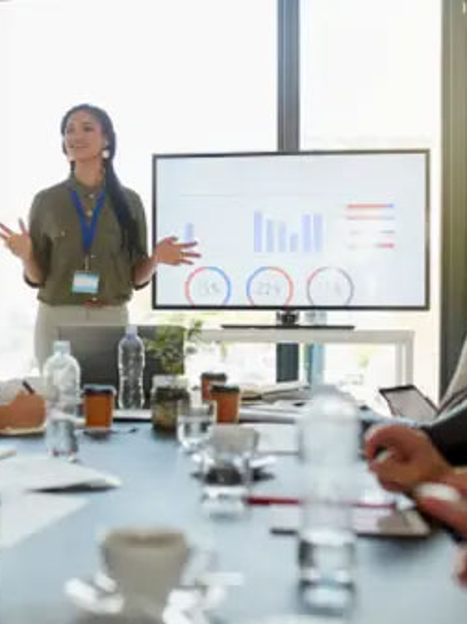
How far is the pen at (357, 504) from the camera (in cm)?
169.3
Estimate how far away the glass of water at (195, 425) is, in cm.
229.9
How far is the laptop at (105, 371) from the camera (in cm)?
326.4
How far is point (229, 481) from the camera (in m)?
1.73
